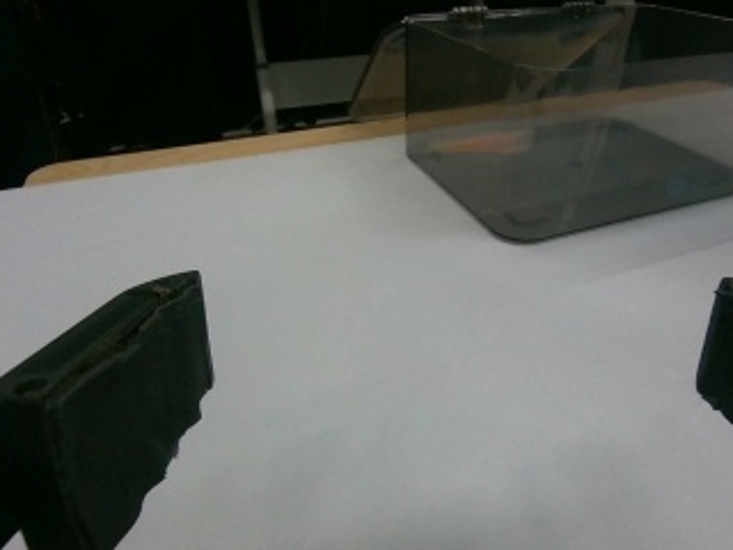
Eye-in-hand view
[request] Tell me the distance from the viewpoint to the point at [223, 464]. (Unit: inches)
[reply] Roughly 7.1 inches from the viewpoint.
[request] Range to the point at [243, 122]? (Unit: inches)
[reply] Roughly 66.7 inches.
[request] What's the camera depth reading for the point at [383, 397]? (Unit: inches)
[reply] 7.9 inches, roughly.
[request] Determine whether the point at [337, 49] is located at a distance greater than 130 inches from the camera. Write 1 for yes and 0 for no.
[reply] 0
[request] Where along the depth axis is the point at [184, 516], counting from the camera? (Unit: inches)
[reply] The camera is 6.5 inches from the point at [184, 516].
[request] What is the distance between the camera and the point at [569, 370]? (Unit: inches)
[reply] Close to 8.1 inches.
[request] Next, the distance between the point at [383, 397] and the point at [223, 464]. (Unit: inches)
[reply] I'd say 2.5 inches.
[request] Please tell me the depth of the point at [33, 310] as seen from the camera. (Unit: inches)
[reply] About 10.1 inches.
